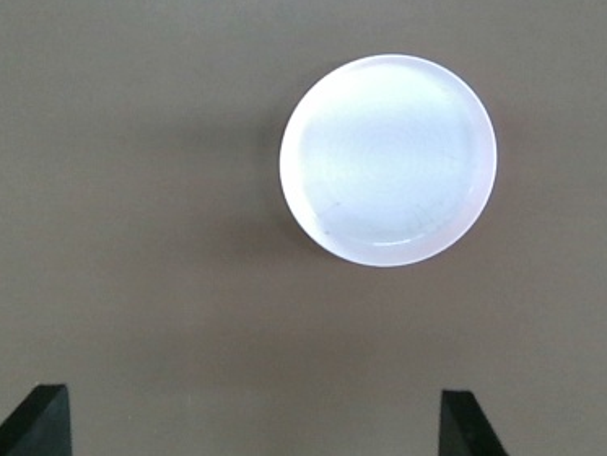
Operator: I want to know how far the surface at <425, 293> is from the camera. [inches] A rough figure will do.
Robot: Somewhere near 23 in.
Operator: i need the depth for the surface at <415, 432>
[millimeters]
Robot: It's about 635 mm away.
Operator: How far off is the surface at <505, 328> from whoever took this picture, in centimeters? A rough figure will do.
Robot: Looks like 60 cm.
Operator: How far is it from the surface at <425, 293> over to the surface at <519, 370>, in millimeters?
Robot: Around 123 mm, point to point.
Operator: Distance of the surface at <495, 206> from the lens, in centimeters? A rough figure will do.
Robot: The camera is 57 cm from the surface at <495, 206>.
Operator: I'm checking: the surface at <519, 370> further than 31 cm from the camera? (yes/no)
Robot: Yes.
